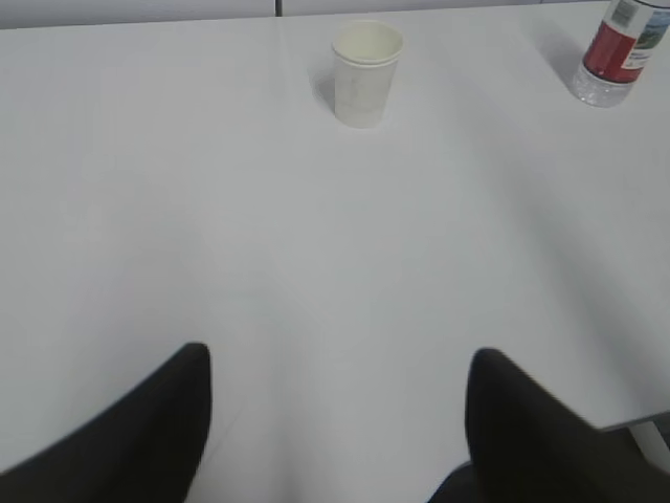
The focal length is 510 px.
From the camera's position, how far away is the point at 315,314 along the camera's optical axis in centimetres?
39.0

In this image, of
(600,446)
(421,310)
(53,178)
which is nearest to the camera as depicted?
(600,446)

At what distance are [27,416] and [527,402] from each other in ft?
1.126

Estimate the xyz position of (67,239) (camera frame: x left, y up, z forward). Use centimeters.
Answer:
(21.8, -0.4, 42.4)

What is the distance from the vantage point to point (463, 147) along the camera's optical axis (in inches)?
20.69

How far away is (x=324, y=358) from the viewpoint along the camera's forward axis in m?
0.367

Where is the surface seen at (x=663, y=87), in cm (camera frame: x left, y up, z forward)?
(-38.7, 17.3, 61.2)

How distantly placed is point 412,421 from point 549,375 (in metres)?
0.106

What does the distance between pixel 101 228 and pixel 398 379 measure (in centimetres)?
27.2

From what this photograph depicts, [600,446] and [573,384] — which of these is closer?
[600,446]

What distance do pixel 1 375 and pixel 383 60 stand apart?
0.385 m

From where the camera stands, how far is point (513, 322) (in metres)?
0.395

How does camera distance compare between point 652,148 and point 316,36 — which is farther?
point 316,36

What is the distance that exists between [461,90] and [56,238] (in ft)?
1.441

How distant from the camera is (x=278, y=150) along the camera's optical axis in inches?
20.00

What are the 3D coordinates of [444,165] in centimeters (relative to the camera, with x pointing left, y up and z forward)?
(-10.7, 6.8, 50.7)

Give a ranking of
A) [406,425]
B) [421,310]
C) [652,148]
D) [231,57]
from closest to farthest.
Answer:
[406,425] < [421,310] < [652,148] < [231,57]

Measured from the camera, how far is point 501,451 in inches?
3.84

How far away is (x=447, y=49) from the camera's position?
645mm

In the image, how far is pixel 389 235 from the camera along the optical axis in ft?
1.460

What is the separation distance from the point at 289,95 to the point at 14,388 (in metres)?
0.375

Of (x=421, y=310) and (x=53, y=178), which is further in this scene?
(x=53, y=178)

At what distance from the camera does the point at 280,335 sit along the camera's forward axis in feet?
1.239
